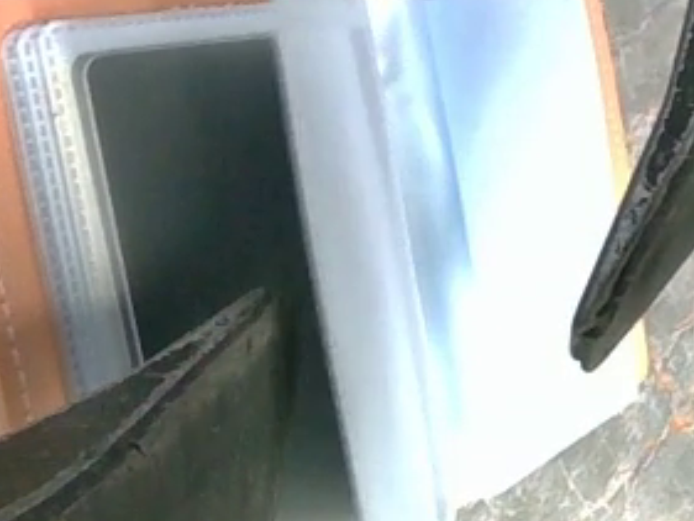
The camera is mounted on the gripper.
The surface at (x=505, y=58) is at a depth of 220 mm.
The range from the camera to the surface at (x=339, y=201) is 185 mm.
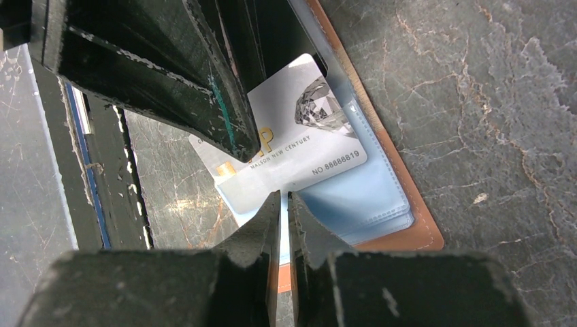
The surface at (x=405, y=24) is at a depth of 122 mm.
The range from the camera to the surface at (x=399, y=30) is 124 mm.
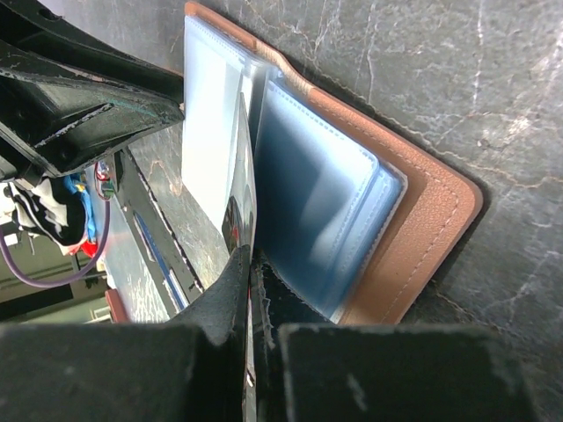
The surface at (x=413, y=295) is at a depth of 108 mm.
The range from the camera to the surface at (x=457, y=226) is 92 mm.
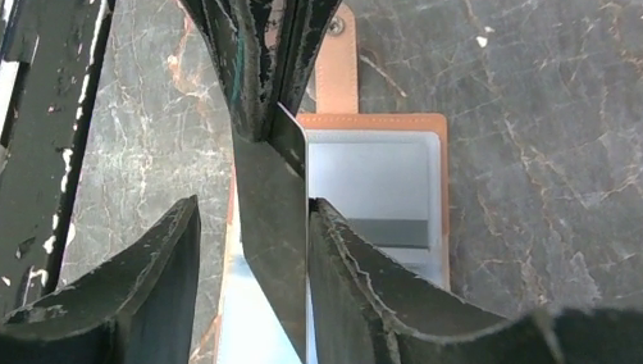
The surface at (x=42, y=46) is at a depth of 311 mm.
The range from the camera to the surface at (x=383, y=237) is 254 mm.
